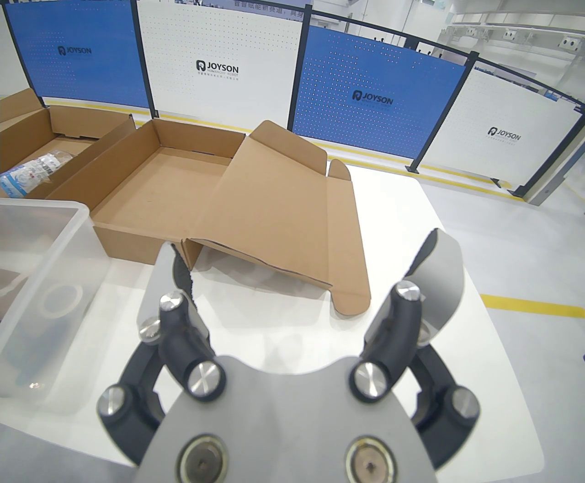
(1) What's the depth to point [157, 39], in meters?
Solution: about 1.859m
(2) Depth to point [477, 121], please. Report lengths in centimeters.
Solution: about 206.3cm
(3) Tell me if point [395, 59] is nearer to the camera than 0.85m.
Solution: nope
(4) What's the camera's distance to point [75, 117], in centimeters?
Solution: about 45.7cm
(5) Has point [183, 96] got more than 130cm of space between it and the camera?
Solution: yep
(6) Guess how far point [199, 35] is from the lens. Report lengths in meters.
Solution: about 1.839m
